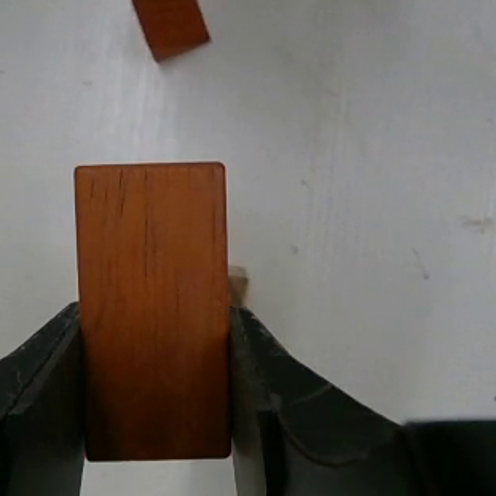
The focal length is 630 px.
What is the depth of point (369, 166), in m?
0.296
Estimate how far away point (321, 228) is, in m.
0.299
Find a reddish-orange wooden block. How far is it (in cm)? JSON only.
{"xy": [168, 11], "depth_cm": 28.6}
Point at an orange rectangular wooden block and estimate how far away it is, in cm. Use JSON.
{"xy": [153, 297], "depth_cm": 12.4}
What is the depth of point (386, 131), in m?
0.295
